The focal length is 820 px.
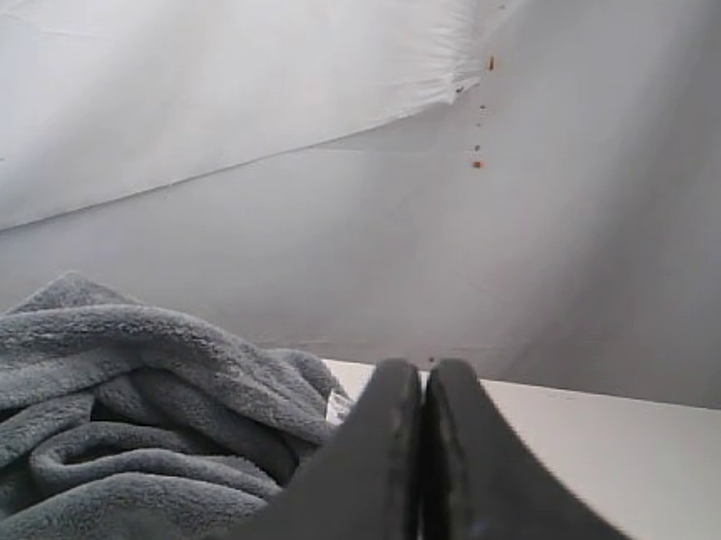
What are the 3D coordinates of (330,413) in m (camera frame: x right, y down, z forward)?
(-0.017, 0.084, 0.487)

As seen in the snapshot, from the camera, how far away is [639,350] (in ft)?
3.369

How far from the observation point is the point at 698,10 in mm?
885

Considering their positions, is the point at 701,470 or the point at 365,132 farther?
the point at 365,132

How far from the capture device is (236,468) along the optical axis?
0.447m

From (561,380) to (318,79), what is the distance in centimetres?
48.0

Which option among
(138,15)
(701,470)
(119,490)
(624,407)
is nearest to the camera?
(119,490)

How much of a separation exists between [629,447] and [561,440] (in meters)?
0.056

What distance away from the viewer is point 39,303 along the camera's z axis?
1.649 feet

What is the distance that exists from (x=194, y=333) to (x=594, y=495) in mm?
299

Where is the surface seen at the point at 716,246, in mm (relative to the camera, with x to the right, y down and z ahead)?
(430, -28, 975)

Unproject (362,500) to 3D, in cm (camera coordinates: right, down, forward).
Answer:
(0.0, 2.2, 7.9)

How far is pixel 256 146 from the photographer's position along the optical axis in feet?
3.141

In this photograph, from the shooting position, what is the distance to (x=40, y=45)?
926 mm

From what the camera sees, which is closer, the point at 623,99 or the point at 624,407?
the point at 624,407

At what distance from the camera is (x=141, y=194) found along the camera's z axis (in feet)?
3.215

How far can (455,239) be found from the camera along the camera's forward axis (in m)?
0.989

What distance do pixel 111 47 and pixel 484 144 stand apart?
1.415ft

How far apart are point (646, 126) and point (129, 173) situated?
600mm

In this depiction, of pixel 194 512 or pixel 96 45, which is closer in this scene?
pixel 194 512

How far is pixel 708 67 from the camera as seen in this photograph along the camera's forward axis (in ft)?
2.968

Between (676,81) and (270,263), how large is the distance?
0.519 metres

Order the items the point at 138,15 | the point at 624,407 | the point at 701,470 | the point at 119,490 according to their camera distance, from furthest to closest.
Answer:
the point at 138,15, the point at 624,407, the point at 701,470, the point at 119,490
